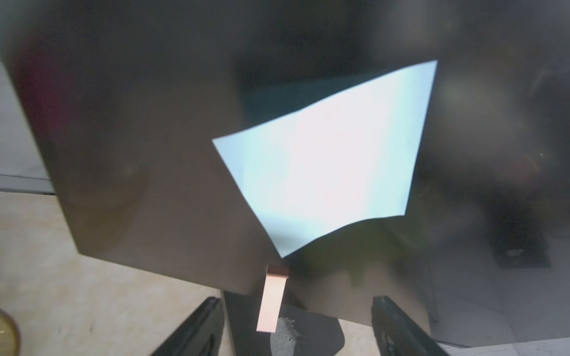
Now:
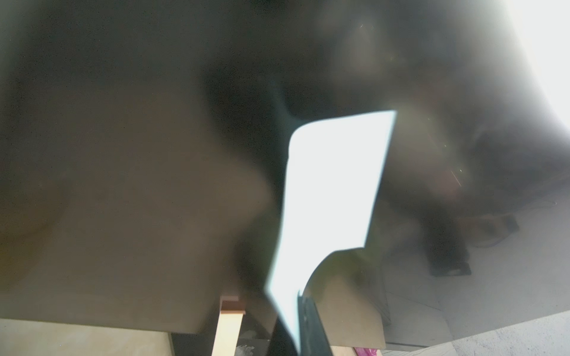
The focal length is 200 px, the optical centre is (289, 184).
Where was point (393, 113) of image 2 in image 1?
[435, 64]
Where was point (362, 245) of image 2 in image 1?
[401, 213]
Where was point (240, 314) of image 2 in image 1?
[283, 278]
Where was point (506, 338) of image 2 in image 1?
out of view
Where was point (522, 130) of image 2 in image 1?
out of view
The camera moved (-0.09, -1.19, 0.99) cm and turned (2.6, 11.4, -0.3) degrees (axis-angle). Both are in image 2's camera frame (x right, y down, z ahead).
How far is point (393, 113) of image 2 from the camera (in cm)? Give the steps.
Same point in image 1: (435, 64)
Lens distortion: small, but non-square pixels can throw off triangulation
Depth ~ 7.2 cm
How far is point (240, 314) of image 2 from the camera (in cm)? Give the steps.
Same point in image 1: (283, 278)
Lens distortion: small, but non-square pixels can throw off triangulation
Depth ~ 16.4 cm
